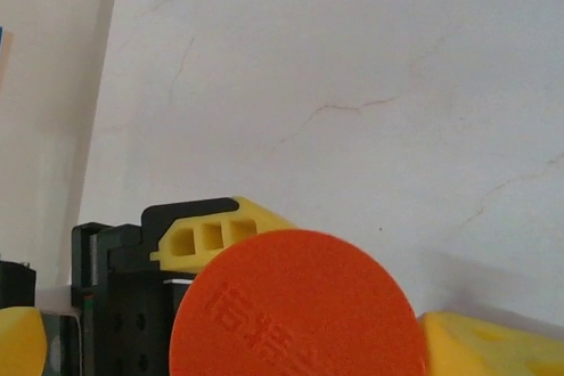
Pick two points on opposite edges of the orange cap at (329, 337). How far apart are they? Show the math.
True span ~ 4.6 cm
Opposite edges: (172, 337), (422, 337)
Span in pixels = 422 - 172 = 250 px
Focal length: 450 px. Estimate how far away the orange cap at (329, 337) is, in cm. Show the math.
Depth = focal length * true span / span in pixels = 450 * 4.6 / 250 = 8.3 cm
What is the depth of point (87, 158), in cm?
77.4
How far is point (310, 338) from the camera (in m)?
0.079
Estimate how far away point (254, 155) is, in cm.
45.9
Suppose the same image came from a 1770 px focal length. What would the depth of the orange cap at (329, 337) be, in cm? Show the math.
Depth = focal length * true span / span in pixels = 1770 * 4.6 / 250 = 32.6 cm
